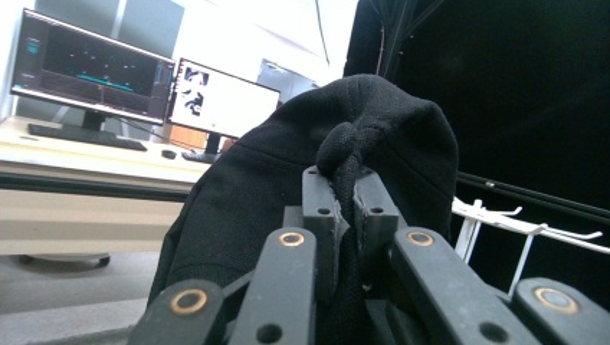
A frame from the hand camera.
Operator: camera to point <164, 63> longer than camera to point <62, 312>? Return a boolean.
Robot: true
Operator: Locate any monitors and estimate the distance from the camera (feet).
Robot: <147, 89>, 5.1 ft
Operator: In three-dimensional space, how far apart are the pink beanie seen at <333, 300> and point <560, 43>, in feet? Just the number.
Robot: not in this picture
